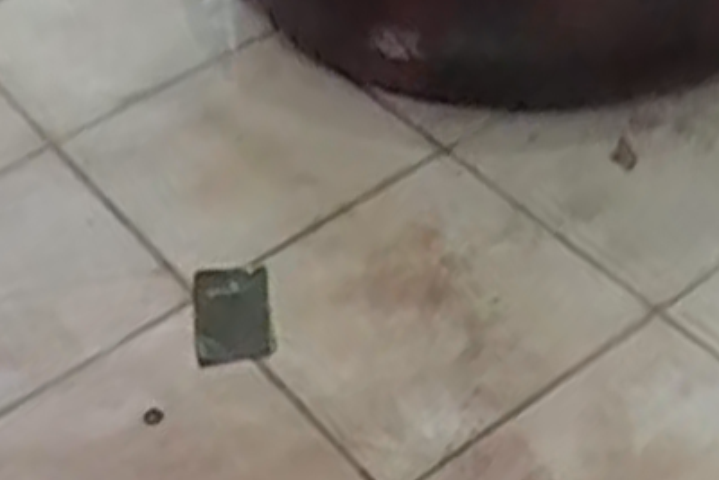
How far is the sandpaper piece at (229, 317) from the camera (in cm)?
117.2
